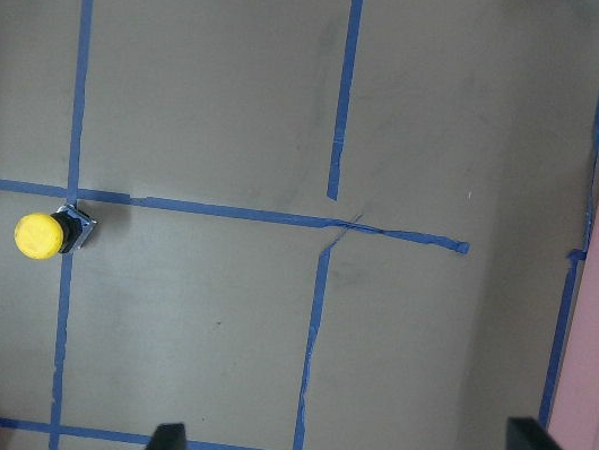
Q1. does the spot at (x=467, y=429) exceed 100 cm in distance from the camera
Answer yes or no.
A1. No.

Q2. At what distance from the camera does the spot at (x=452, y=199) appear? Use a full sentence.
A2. The range from the camera to the spot at (x=452, y=199) is 49.2 cm.

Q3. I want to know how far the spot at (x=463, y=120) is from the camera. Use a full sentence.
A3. Along the camera's viewing axis, the spot at (x=463, y=120) is 48.6 cm out.

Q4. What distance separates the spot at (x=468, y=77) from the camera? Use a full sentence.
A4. Seen from the camera, the spot at (x=468, y=77) lies at a depth of 48.2 cm.

